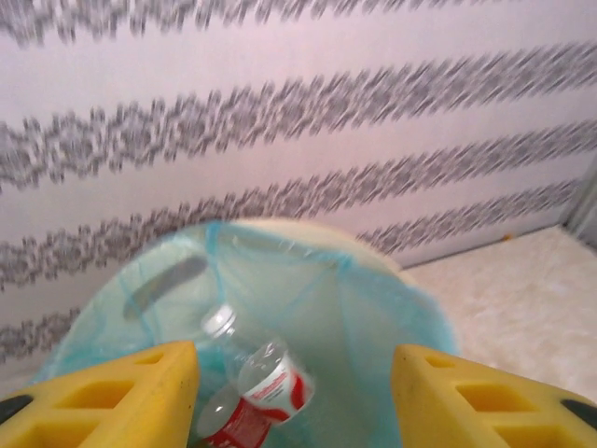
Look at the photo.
**Question:** Can you confirm the jaws are lined up with the turquoise liner at column 373, row 308 to within 0.05 meters? Write 1 for yes and 0 for no.
**Answer:** 0

**Question:** I'm teleoperating. How do I nudge the gripper in its own frame to get to the red-labelled bottle at column 270, row 390?
**Answer:** In the end effector's own frame, reaching the red-labelled bottle at column 270, row 390 takes a move of 0.022 meters to the left, 0.211 meters down and 0.167 meters forward.

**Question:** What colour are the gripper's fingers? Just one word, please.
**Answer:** Yellow

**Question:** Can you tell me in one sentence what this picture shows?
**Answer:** A yellow two-fingered gripper is held over a lined bin with plastic bottles inside, next to a wall with patterned bands.

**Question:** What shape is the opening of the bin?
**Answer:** Round, like a circle

